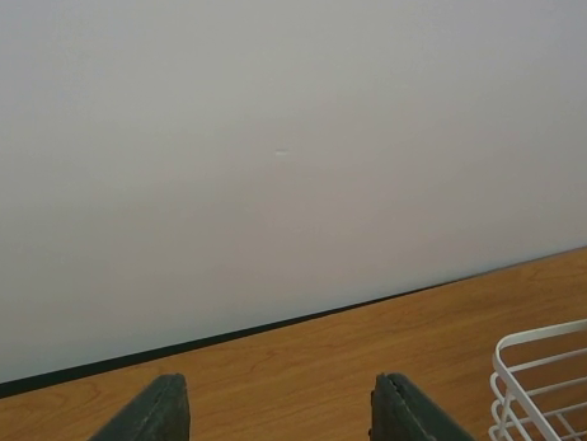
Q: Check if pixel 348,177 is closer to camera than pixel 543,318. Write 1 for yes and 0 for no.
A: 1
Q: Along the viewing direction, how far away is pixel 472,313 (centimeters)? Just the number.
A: 52.3
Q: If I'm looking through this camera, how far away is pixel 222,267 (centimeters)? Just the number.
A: 46.5
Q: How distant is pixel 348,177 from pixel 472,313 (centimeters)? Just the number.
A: 20.5
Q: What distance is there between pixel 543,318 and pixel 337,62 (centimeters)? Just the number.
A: 34.1
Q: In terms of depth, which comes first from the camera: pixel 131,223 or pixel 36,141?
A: pixel 36,141
